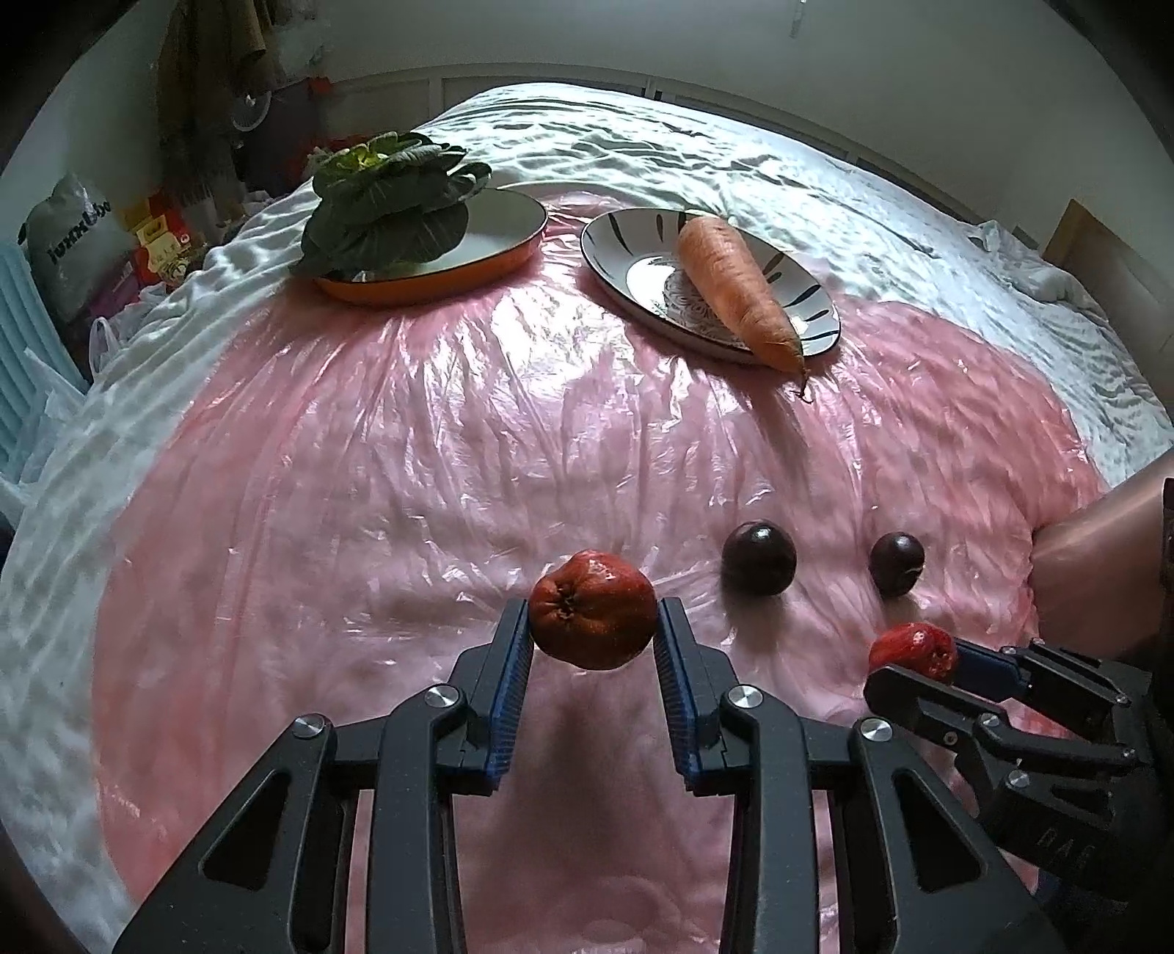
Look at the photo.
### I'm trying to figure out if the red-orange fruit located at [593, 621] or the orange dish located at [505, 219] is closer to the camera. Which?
The red-orange fruit

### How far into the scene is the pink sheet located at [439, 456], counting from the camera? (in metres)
0.158 metres

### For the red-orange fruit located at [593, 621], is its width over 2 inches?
No

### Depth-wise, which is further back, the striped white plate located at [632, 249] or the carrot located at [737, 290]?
The striped white plate

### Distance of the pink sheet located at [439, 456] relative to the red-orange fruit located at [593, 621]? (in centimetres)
9.1 centimetres

